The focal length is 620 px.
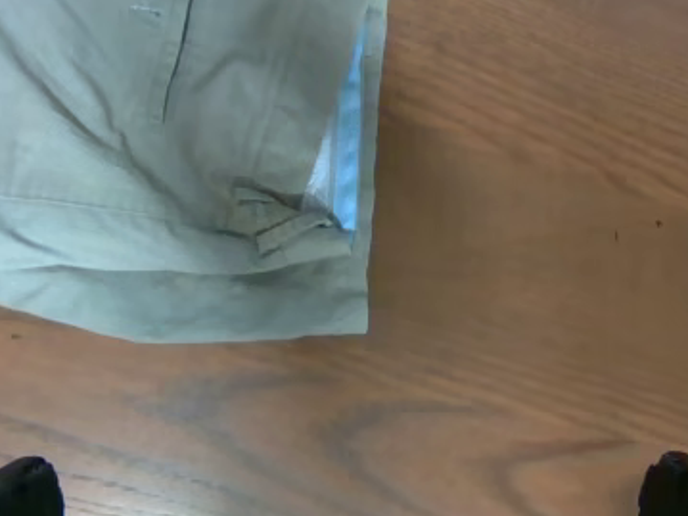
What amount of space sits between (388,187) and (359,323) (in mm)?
102

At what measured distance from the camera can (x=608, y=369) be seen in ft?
1.43

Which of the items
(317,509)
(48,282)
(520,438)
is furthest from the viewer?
(520,438)

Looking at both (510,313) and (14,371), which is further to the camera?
(510,313)

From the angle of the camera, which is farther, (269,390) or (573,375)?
(573,375)

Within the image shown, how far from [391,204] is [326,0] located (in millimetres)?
137

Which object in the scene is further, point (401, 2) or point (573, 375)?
point (401, 2)

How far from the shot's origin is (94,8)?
0.38 metres

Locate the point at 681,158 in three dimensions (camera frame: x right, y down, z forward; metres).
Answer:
(0.265, -0.078, 0.483)

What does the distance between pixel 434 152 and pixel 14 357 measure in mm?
302

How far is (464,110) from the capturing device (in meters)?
0.46

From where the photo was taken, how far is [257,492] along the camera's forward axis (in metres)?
0.38

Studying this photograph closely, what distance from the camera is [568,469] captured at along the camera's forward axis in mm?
415

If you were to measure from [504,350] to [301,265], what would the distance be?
0.503 feet

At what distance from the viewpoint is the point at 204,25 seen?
39.5 cm

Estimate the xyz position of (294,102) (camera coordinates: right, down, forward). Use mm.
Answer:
(-31, -98, 397)

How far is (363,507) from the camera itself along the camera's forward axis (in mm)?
386

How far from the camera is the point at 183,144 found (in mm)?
384

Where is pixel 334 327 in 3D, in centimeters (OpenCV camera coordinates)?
(-0.6, 4.3, 38.6)

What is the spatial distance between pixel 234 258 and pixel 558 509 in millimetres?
269

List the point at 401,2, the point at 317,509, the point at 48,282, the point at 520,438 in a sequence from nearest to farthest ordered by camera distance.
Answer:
the point at 48,282, the point at 317,509, the point at 520,438, the point at 401,2

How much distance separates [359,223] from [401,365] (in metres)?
0.10

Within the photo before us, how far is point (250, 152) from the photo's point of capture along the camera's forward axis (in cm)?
39.1
